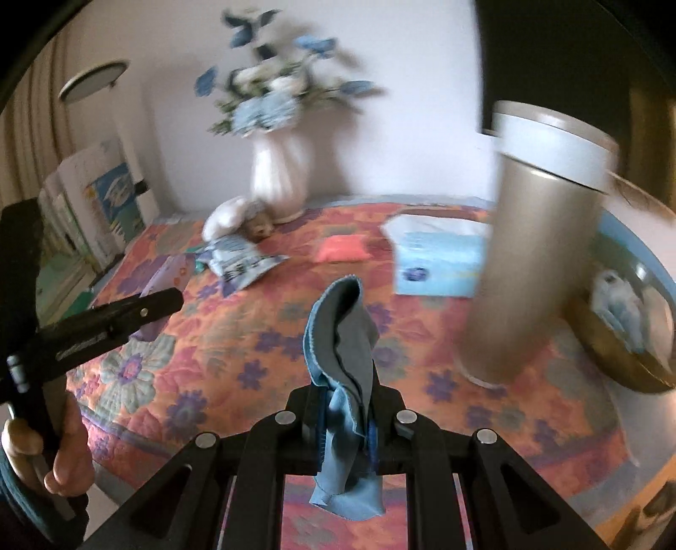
### Guess how far the blue-white pouch at pixel [241, 262] is from the lens.
A) 6.2 inches B) 11.0 inches C) 19.3 inches
B) 11.0 inches

### Depth estimate for the white plush toy at pixel [237, 216], please.
A) 12.4 inches B) 22.1 inches
A) 12.4 inches

### Estimate how far from the lens the tall tan cylinder at pixel [537, 254] is.
A) 2.7 inches B) 4.1 inches C) 6.4 inches
B) 4.1 inches

### What's the depth to the blue tissue box at pixel [440, 262]?
A) 9.1 inches B) 2.5 inches C) 4.7 inches
A) 9.1 inches

### So how far is the blue-white pouch at pixel [241, 262] from the white plush toy at pixel [237, 216]?
A) 3.3 inches B) 1.6 inches
A) 3.3 inches

### Distance of pixel [464, 422] from the lens?
A) 1.6 inches B) 13.0 inches C) 3.2 inches D) 6.4 inches
D) 6.4 inches

### For my depth test, please say which of pixel [401, 340] and pixel [407, 160] is the farther object.
A) pixel [407, 160] B) pixel [401, 340]
A) pixel [407, 160]

